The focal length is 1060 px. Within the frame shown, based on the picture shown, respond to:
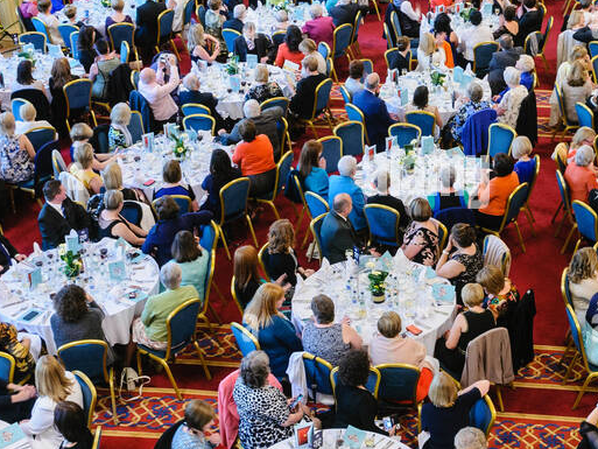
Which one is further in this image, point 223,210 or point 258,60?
point 258,60

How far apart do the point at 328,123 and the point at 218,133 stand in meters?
2.47

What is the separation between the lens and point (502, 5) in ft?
47.7

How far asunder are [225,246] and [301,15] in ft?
18.5

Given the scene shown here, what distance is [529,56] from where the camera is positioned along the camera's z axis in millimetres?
12867

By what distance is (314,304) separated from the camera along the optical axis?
7757 millimetres

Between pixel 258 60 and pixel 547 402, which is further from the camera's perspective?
pixel 258 60

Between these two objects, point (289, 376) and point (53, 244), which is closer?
point (289, 376)

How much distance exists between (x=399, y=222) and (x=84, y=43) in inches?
236

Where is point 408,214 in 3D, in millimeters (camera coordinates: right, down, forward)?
(1037, -99, 9917)

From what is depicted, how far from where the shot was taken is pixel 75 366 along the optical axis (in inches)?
337

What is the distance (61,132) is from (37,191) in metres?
2.05

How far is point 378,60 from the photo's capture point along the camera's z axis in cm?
1730

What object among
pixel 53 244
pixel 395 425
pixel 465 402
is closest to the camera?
pixel 465 402

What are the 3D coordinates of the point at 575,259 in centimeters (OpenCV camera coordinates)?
(228, 29, 853)

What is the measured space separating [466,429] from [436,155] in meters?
5.00

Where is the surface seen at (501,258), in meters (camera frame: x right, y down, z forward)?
(1.68, 0.28, 8.65)

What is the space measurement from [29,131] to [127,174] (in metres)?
1.60

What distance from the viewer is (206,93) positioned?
13.0 m

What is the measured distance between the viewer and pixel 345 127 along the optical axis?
11883 mm

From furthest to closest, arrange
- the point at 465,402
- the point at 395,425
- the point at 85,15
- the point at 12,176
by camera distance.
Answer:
the point at 85,15 → the point at 12,176 → the point at 395,425 → the point at 465,402

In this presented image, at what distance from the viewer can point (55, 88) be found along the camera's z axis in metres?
13.5

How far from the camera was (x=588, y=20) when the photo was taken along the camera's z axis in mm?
14415
